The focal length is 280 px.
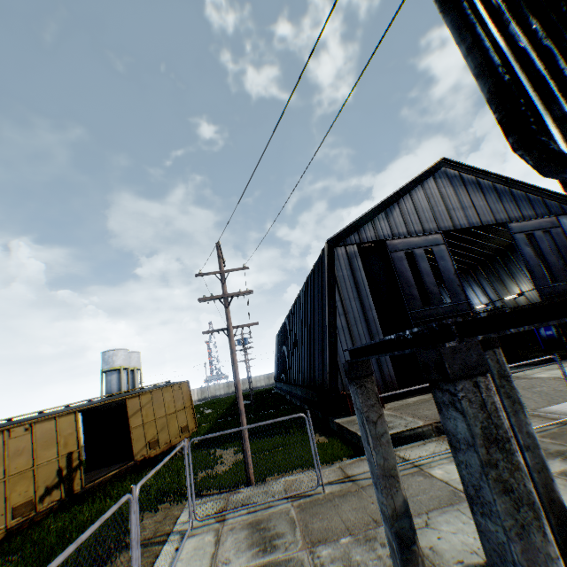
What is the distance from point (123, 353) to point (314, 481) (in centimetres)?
4971

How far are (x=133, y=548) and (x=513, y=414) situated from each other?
6.12m

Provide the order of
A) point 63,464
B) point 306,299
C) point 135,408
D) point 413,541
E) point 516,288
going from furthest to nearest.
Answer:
point 516,288 → point 306,299 → point 135,408 → point 63,464 → point 413,541

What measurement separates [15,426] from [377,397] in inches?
526

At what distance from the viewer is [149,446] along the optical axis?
49.9 ft

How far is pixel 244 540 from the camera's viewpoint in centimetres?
659

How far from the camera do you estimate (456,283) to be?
20016 millimetres

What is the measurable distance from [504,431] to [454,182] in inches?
1027

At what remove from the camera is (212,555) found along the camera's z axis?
6305 millimetres

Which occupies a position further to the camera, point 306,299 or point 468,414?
point 306,299

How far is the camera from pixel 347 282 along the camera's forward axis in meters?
19.4

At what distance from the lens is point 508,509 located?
183 centimetres

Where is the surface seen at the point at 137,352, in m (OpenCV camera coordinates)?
(-28.35, 13.36, 55.16)

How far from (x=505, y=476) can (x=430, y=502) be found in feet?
20.9

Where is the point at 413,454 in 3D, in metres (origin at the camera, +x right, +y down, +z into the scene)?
(4.41, 5.82, 9.63)

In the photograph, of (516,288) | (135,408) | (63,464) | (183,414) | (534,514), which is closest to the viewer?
(534,514)

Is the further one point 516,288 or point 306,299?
point 516,288

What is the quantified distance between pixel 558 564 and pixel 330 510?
6.72 metres

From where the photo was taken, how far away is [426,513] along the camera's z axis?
20.4 feet

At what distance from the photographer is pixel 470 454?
1973 mm

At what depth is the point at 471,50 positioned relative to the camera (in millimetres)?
1294

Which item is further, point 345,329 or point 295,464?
point 345,329

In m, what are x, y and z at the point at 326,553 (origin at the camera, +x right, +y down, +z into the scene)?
(0.85, 5.32, 5.59)
